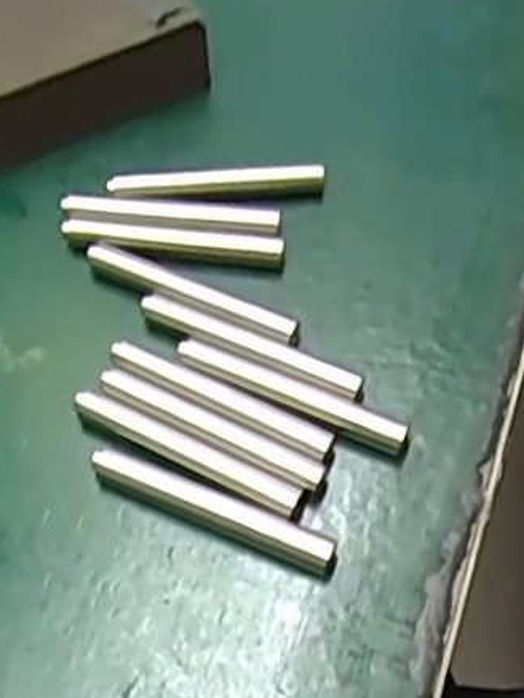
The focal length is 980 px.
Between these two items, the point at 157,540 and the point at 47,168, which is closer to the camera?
the point at 157,540

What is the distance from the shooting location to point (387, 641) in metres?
0.203

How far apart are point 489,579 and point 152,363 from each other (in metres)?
0.740

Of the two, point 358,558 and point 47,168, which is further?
point 47,168

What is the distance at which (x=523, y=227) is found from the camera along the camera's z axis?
0.864 ft

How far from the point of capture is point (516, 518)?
36.63 inches

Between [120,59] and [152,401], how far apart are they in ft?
0.334

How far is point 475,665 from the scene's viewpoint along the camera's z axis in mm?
863

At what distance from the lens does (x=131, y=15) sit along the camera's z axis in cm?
27.1

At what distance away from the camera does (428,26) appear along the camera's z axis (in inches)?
12.12

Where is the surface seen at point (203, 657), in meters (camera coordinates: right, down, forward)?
(-0.012, 0.065, 0.202)

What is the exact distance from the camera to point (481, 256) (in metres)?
0.257

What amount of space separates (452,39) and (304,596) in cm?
18.3

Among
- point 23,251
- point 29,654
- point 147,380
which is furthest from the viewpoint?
point 23,251

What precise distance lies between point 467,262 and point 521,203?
2.7 centimetres

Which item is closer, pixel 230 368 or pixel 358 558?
pixel 358 558

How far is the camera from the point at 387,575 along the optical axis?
0.211 meters

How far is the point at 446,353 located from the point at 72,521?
9.8cm

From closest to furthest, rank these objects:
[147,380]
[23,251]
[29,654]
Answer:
1. [29,654]
2. [147,380]
3. [23,251]

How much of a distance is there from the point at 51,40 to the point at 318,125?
3.08 inches

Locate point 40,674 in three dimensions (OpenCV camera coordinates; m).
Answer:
(-0.046, 0.068, 0.200)

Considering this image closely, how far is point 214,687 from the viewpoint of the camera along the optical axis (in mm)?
198

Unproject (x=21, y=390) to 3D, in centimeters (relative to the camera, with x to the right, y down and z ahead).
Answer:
(-5.8, 1.0, 23.6)
